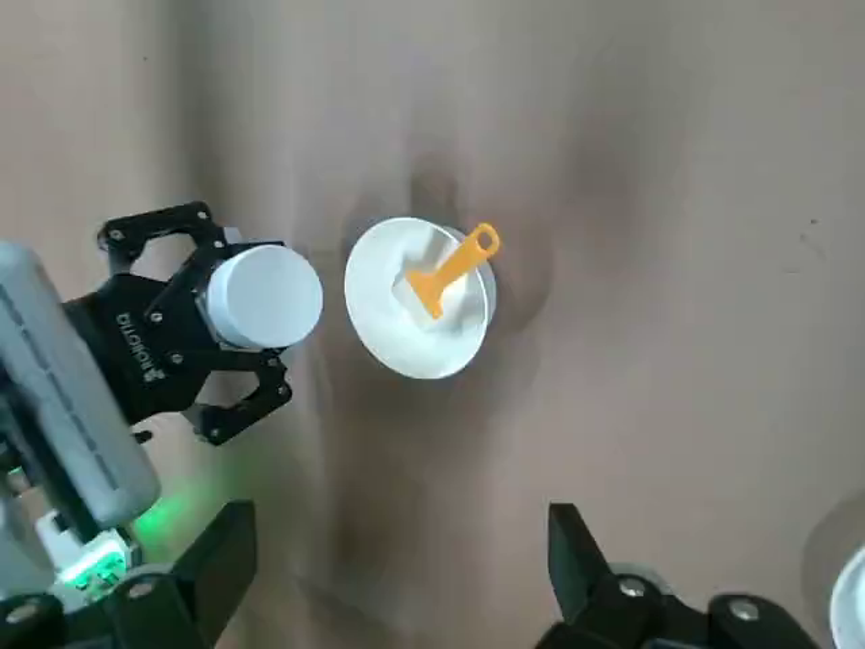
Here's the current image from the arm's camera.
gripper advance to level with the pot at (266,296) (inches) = 4.7
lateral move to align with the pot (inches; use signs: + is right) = -3.1
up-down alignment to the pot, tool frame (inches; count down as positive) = -2.2
